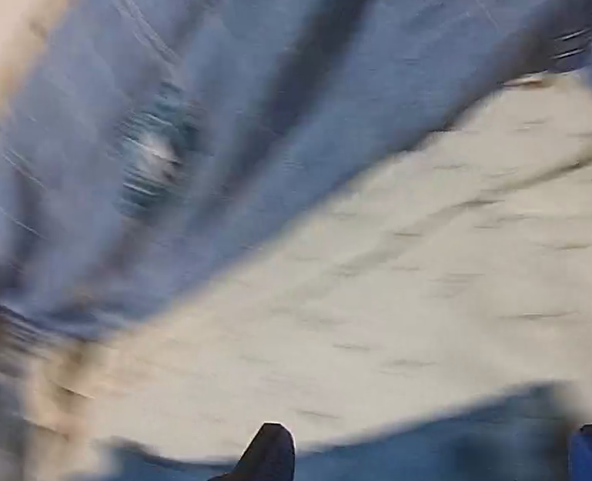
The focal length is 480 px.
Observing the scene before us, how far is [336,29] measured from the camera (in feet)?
1.22

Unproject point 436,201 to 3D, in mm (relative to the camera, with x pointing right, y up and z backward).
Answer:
(91, 27, -298)

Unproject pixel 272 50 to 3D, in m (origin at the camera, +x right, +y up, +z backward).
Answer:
(-0.030, 0.174, -0.411)

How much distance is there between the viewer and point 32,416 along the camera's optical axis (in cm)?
56.3

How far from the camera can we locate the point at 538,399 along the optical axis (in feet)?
0.52

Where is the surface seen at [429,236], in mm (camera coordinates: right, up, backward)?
(81, 3, -280)

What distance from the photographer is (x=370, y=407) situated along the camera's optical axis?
0.23 meters

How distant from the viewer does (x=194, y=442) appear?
1.088 ft

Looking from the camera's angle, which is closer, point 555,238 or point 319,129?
point 555,238

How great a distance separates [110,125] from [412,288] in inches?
17.34

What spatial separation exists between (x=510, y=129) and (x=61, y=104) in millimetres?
551

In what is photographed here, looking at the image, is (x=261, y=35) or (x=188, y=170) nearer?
(x=261, y=35)

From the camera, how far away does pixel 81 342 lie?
61.6 cm

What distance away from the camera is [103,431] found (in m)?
0.51

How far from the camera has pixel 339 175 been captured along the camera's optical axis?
40.0 cm

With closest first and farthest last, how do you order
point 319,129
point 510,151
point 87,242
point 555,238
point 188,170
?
1. point 555,238
2. point 510,151
3. point 319,129
4. point 188,170
5. point 87,242

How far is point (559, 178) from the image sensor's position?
22.9cm

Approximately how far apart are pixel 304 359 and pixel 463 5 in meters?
0.29

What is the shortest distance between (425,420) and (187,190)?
15.06 inches

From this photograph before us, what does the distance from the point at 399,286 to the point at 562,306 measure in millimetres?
111

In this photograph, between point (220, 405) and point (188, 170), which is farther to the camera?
point (188, 170)

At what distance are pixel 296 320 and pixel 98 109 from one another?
0.39m

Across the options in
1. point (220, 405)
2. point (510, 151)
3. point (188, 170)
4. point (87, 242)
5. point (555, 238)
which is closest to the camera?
point (555, 238)
